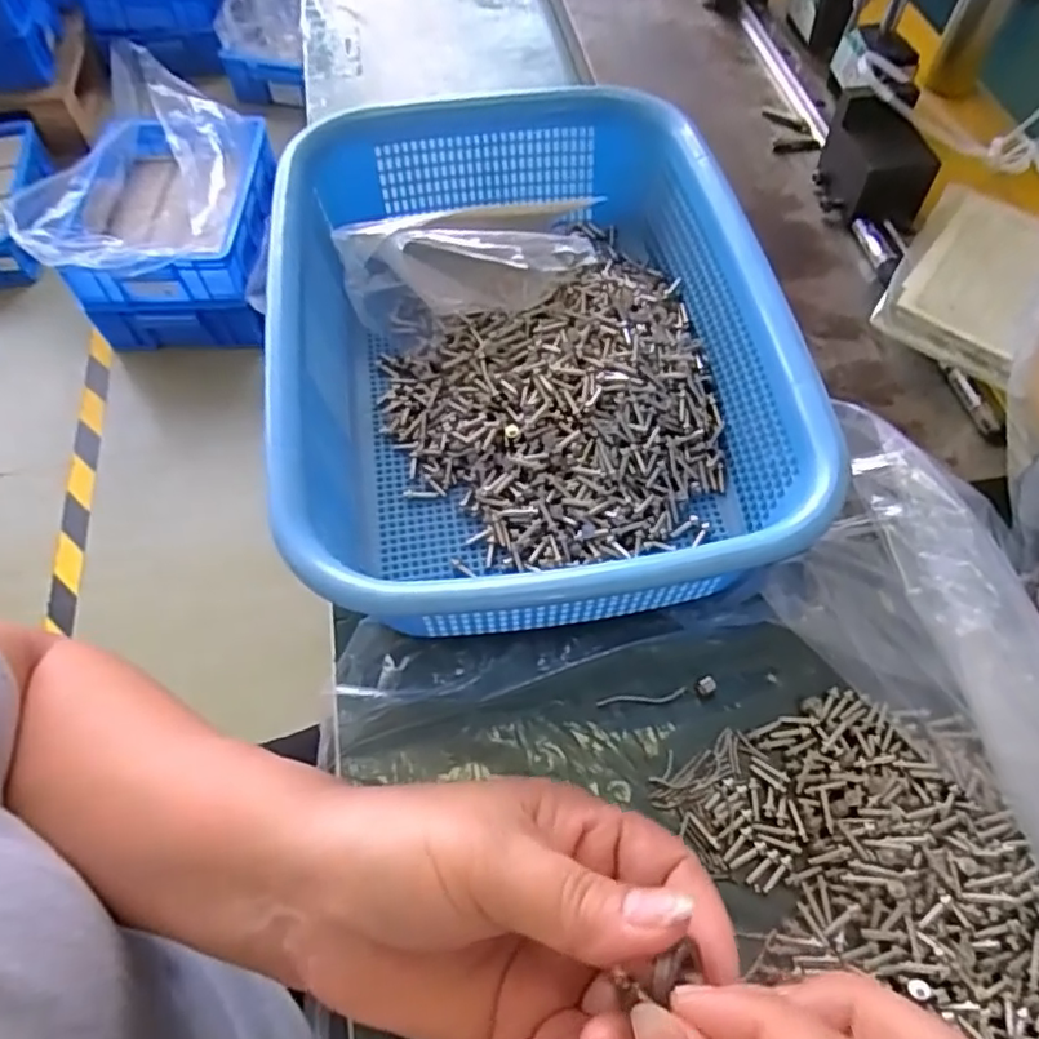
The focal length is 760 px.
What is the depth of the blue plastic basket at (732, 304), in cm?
34.7
